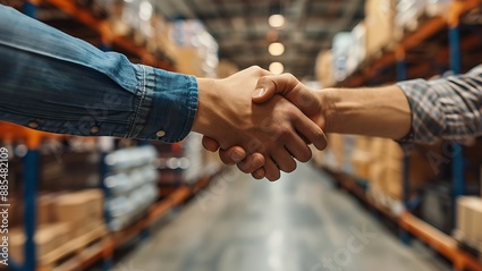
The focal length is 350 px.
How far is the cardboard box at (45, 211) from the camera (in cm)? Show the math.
Edge pixels: (45, 194), (45, 223)
True span: about 21.4 cm
Span in pixels = 223 - 194 = 29 px
Depth = focal length * true span / span in pixels = 350 * 21.4 / 29 = 258.3 cm
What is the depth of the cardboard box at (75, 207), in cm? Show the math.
Edge pixels: (53, 207), (102, 207)
True span: about 37.9 cm
Span in pixels = 102 - 53 = 49 px
Depth = focal length * true span / span in pixels = 350 * 37.9 / 49 = 270.7 cm
